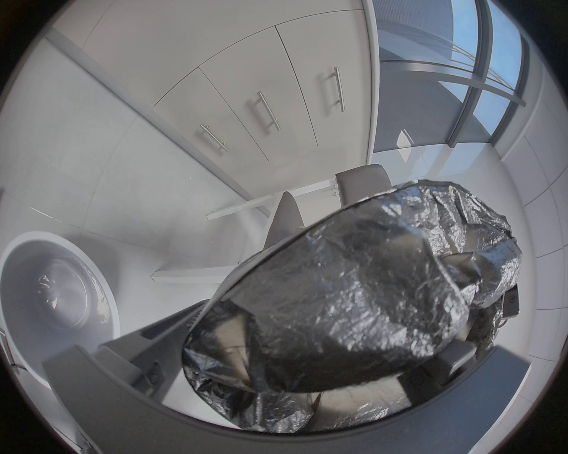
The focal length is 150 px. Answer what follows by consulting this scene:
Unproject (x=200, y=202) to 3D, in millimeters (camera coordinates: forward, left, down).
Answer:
(653, 388, -117)

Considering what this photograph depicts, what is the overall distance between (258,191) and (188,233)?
1.499 ft

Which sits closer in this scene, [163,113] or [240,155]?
[163,113]

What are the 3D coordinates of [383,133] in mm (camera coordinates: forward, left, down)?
(1075, -889, -833)

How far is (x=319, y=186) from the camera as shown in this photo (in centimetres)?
52.1

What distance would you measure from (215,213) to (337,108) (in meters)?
0.638

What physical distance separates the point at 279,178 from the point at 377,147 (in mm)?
1159

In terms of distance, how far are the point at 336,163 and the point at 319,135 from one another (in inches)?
7.64

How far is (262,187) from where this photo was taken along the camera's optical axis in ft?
2.743

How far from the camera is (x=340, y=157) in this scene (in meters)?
0.639

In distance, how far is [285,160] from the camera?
0.645 meters

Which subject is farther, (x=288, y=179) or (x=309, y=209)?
(x=309, y=209)

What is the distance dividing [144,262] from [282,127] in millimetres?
650

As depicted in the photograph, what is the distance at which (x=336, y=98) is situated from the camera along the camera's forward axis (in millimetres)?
375

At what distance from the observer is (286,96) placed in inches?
14.71

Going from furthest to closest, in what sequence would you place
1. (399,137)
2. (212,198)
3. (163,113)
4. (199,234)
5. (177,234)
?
(399,137), (212,198), (199,234), (177,234), (163,113)

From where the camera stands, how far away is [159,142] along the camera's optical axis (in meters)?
0.451

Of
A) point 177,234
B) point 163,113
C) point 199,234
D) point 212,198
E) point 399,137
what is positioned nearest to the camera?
point 163,113

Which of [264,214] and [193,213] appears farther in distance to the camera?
[264,214]

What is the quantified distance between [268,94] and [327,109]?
0.640 feet

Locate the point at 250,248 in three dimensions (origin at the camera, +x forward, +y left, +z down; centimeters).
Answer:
(99.8, 22.0, 14.4)

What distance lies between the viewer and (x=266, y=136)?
515mm

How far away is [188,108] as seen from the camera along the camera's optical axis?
0.362 m
